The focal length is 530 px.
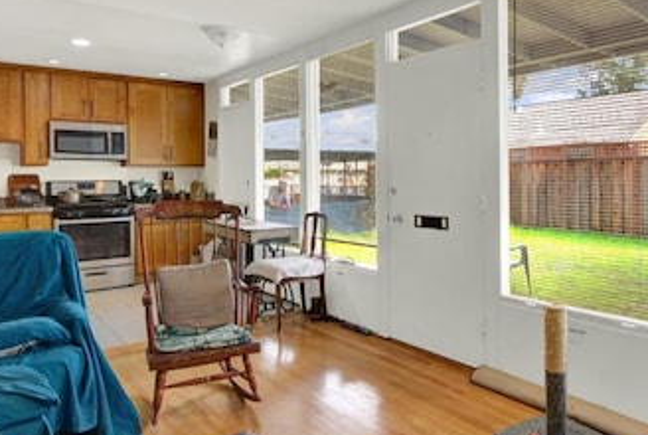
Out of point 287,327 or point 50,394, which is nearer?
point 50,394

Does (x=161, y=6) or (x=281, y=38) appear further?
(x=281, y=38)

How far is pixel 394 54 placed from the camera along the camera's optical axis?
3.90m

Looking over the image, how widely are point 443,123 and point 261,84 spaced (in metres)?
2.96

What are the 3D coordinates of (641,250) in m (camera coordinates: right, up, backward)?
(1.57, -0.16, -2.45)

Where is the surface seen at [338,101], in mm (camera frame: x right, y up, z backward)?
(152, 1015, -4591)

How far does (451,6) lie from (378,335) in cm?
247

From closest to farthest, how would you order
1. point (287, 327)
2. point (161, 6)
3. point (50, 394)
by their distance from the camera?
point (50, 394) → point (161, 6) → point (287, 327)

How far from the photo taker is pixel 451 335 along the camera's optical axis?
352 centimetres

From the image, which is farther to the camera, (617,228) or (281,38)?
(281,38)

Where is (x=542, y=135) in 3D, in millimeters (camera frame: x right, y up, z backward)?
(1260, 472, -2886)

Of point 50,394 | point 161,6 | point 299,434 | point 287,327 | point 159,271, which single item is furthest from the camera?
point 287,327

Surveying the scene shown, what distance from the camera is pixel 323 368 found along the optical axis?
3.58 metres

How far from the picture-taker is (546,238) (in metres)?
2.92

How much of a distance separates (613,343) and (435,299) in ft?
4.21

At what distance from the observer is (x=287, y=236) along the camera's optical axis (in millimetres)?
5076

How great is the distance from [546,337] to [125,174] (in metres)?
5.72

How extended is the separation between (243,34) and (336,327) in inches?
102

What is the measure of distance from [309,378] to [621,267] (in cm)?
195

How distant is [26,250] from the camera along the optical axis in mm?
2962

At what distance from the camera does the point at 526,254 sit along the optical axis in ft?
9.99

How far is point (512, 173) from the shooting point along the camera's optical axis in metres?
3.08

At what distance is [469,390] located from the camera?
3.07m
